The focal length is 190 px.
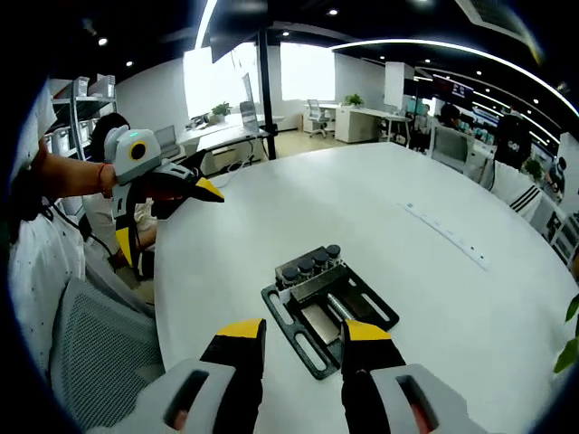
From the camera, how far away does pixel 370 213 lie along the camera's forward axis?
41.9 centimetres

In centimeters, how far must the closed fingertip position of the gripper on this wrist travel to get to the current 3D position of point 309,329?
10.5

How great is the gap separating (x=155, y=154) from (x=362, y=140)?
418.3 centimetres

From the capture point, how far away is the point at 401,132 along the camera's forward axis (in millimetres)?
3322

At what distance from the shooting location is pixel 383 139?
362.0cm

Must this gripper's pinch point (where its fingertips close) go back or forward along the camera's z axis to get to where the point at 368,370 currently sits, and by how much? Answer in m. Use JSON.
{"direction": "back", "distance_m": 0.070}

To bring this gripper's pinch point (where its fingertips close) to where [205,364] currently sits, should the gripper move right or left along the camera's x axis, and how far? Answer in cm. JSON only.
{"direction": "left", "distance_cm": 4.1}

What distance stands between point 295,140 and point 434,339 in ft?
13.47

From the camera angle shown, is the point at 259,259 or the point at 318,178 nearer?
the point at 259,259

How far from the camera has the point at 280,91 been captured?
3.68m

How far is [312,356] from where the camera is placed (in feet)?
0.64

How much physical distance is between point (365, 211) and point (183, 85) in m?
4.54

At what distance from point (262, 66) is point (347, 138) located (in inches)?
127.35

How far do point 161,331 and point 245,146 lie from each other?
2648 millimetres

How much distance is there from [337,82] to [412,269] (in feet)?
18.19

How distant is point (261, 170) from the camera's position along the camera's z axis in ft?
2.07

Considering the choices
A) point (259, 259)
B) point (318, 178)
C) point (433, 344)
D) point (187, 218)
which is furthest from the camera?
point (318, 178)

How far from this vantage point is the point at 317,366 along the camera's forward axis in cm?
18.6

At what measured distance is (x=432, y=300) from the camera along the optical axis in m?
0.24

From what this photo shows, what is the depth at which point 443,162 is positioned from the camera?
1.40m

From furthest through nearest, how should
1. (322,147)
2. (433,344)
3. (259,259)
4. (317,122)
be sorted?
(317,122) → (322,147) → (259,259) → (433,344)

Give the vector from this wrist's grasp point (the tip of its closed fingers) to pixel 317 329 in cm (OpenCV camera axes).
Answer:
(1.9, 5.3, 7.6)

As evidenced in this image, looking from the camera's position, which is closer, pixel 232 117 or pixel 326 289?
pixel 326 289

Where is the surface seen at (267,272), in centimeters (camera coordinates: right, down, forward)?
(-4.9, 6.8, 30.2)

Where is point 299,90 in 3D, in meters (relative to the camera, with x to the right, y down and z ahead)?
(0.050, -3.433, 3.835)

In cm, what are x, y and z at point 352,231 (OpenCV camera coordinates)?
(10.8, 0.3, 37.1)

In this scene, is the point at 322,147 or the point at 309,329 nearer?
the point at 309,329
